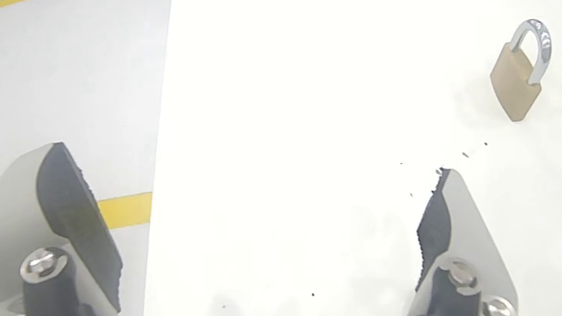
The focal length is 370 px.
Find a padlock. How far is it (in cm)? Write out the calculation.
Pixel: (519, 82)
Edge pixels: (503, 109), (542, 23)
Apparent size = sqrt((542 - 503)^2 + (109 - 23)^2) = 94 px
Physical size: about 6.1 cm
Depth = focal length * physical size / apparent size = 370 * 6.1 / 94 = 24.0 cm
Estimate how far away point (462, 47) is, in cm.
29.2
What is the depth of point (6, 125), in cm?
143.9
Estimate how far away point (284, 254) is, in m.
0.23
